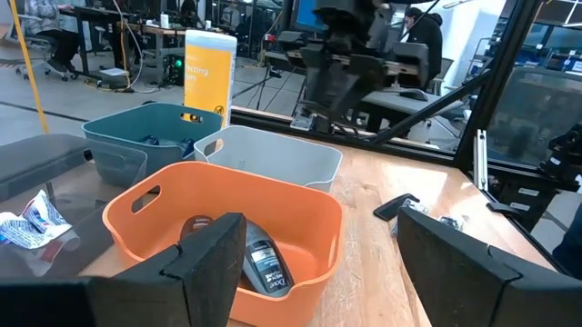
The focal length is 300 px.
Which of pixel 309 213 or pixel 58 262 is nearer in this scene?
pixel 58 262

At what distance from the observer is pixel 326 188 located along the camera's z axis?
36.9 cm

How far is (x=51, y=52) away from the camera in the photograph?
137.60 inches

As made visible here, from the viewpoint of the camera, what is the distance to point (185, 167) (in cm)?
34.0

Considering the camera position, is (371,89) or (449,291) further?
(371,89)

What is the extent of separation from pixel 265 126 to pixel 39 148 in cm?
48.9

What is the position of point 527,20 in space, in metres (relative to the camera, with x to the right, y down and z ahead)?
(0.481, -0.300, 0.598)

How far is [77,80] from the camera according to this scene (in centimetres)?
383.0

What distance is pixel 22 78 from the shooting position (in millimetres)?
3586

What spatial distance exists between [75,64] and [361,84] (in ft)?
15.123

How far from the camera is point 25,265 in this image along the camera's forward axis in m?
0.248

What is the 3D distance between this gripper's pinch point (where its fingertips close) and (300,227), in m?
0.248

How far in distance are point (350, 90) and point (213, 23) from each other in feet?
13.548

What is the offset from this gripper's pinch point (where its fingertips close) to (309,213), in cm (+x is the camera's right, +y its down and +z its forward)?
(0.9, 3.6, 23.3)

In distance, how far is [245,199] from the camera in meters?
0.354

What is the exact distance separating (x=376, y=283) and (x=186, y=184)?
0.803ft

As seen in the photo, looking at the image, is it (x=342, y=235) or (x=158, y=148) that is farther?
(x=158, y=148)

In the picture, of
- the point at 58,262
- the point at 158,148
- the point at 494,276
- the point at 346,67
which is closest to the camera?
the point at 494,276

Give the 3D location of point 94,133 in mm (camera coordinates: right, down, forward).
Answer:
(-262, -44, 384)

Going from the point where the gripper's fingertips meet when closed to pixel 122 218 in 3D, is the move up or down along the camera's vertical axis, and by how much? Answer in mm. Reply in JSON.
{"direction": "down", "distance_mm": 28}

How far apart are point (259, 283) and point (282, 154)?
0.266 m

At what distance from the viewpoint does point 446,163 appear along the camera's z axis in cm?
74.2

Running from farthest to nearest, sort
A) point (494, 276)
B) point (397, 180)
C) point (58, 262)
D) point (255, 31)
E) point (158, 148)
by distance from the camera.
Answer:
point (255, 31), point (397, 180), point (158, 148), point (58, 262), point (494, 276)

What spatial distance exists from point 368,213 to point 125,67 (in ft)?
13.941

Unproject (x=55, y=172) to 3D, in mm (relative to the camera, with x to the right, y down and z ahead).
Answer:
(-322, 8, 395)

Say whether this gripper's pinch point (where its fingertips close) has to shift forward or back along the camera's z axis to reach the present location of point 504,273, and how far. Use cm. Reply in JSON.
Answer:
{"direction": "back", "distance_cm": 4.9}

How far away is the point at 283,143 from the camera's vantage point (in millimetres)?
498
